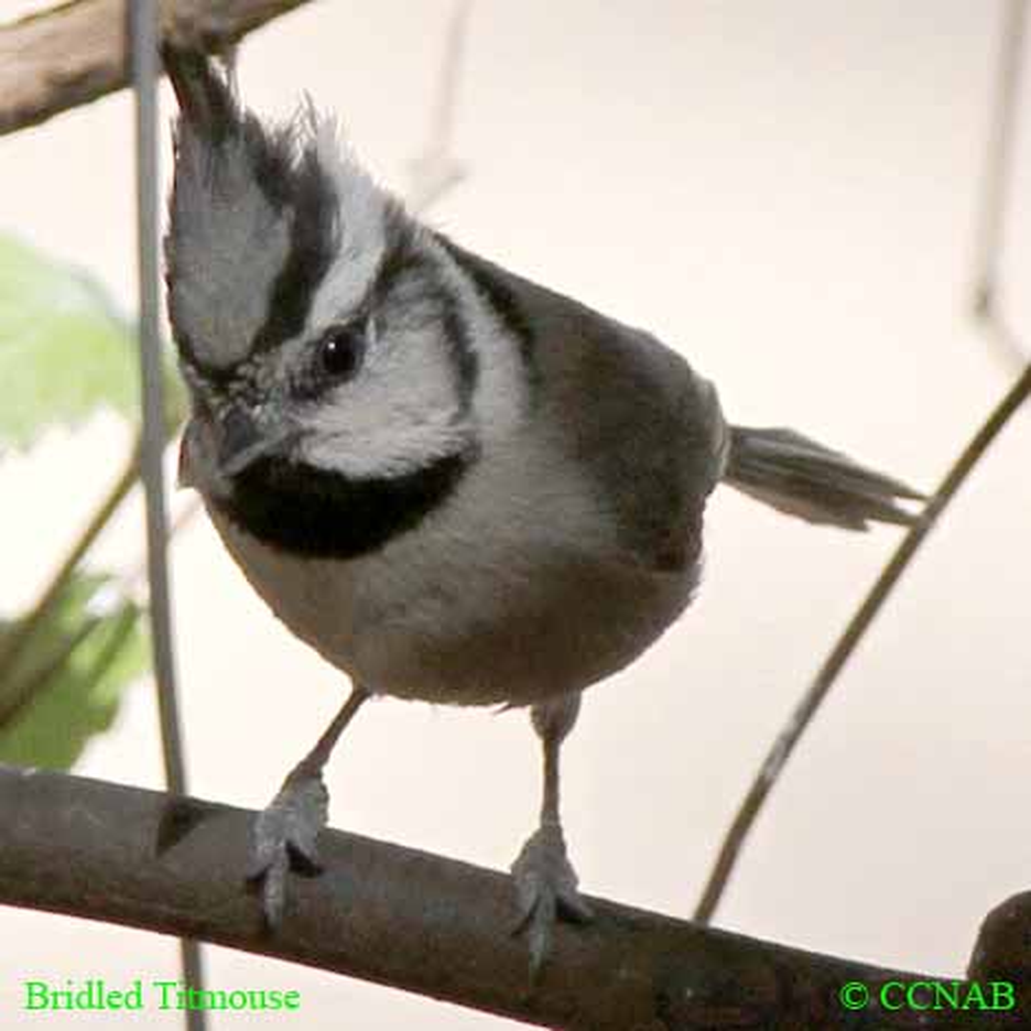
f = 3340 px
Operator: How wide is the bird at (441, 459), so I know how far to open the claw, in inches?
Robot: Something like 1.6 inches.
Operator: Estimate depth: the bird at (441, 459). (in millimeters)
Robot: Maybe 299 millimeters.
